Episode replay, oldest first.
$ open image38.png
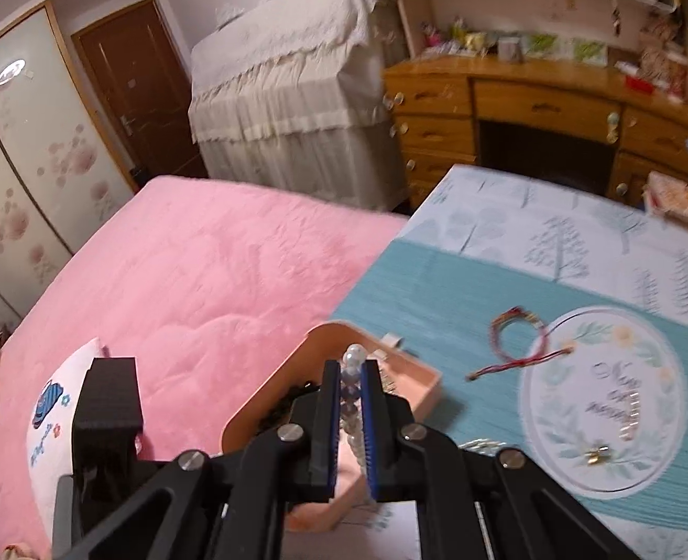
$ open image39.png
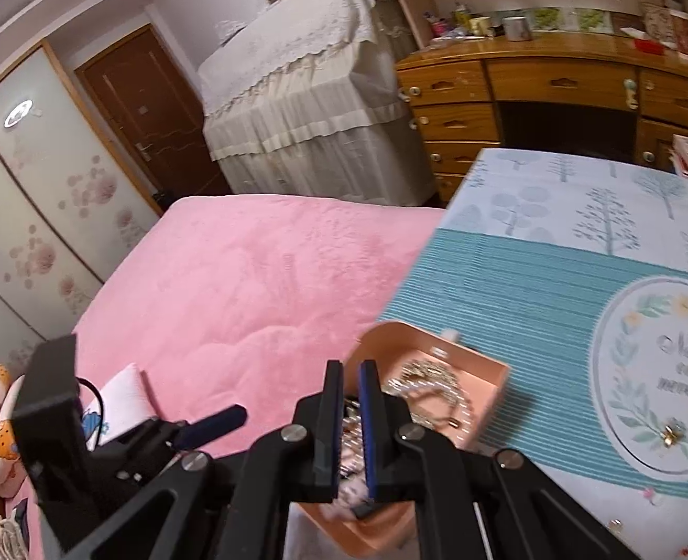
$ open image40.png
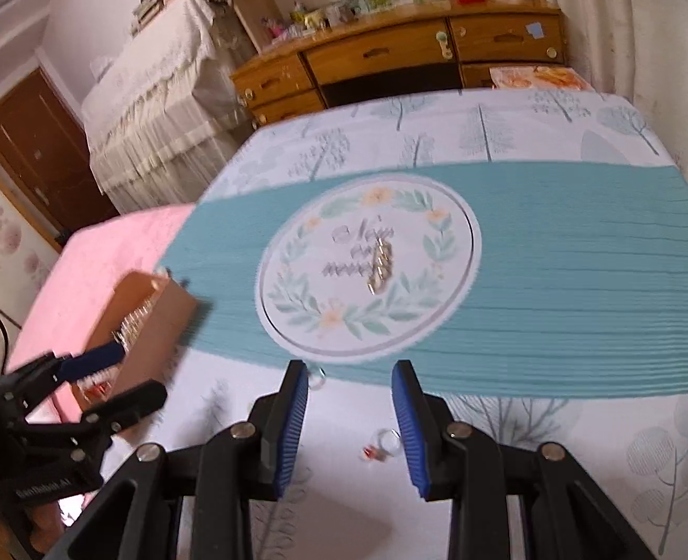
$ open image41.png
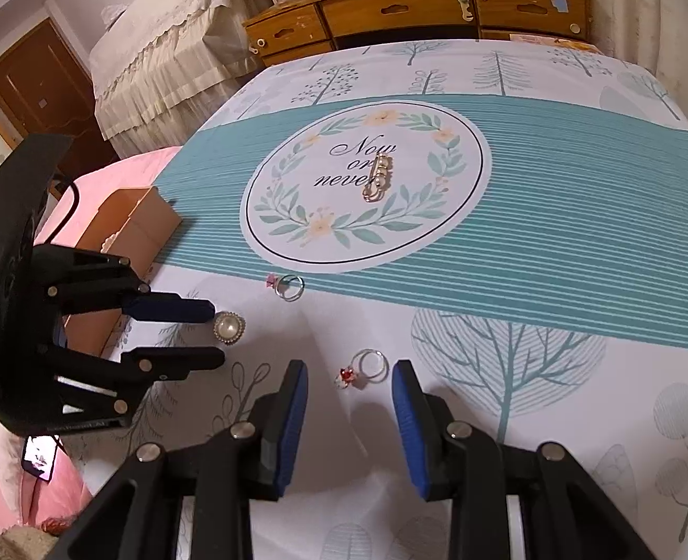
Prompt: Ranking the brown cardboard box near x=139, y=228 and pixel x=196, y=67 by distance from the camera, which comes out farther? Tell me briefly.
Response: Pixel x=196, y=67, I'd say.

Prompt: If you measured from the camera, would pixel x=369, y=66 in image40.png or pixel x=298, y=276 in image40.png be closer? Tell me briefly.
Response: Pixel x=298, y=276 in image40.png, I think.

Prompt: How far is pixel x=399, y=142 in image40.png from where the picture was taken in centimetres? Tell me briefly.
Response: It's 35.8 cm away.

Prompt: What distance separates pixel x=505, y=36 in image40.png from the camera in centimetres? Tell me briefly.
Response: Its depth is about 62.8 cm.

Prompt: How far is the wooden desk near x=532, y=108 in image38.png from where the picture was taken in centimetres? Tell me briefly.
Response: Somewhere near 76.0 cm.

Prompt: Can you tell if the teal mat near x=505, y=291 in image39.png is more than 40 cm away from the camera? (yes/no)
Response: no

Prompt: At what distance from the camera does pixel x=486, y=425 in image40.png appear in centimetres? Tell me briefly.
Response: Roughly 15.4 cm from the viewpoint.

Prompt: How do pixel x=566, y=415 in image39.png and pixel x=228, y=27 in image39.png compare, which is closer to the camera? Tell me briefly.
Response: Looks like pixel x=566, y=415 in image39.png.

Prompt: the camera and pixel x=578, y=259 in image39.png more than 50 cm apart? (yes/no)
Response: no

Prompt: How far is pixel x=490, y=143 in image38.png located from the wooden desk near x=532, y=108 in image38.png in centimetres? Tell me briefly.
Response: About 24.0 cm.

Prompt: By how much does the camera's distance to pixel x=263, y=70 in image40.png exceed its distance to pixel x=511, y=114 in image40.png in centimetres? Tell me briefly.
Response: Depth difference is 65.9 cm.

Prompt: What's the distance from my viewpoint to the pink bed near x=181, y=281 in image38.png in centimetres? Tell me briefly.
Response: The depth is 76.4 cm.

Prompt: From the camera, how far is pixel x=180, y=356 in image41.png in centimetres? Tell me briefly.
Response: Pixel x=180, y=356 in image41.png sits about 15.7 cm away.

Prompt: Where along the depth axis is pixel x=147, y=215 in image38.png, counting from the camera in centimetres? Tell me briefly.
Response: Pixel x=147, y=215 in image38.png sits about 120.5 cm away.

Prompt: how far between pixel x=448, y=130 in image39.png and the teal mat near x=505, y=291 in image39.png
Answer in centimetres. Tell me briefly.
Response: Just about 97.7 cm.

